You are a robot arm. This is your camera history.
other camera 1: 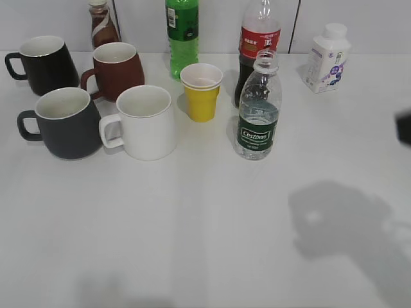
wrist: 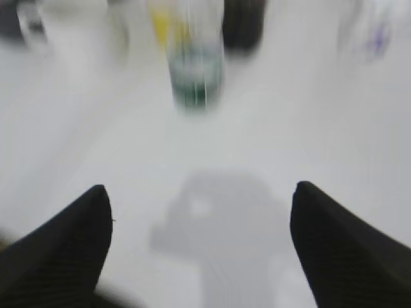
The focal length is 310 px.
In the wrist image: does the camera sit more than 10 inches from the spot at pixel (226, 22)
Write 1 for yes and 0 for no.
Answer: 1
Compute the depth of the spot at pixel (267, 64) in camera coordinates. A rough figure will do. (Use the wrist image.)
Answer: 17 inches
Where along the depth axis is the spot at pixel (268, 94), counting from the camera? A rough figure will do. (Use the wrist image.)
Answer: 16 inches
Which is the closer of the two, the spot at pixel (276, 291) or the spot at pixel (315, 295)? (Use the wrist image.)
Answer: the spot at pixel (315, 295)
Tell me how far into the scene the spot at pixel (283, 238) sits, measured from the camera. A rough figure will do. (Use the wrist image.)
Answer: 12 inches
